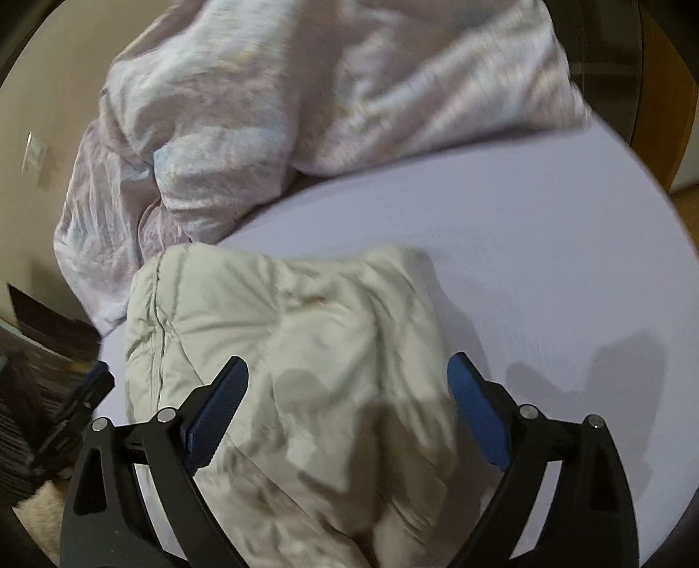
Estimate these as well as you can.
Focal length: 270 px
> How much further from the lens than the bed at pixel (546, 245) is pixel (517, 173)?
~3.4 cm
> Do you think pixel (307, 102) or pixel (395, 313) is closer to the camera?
Pixel (395, 313)
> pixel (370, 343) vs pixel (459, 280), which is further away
Pixel (459, 280)
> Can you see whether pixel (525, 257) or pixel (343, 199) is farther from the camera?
Pixel (343, 199)
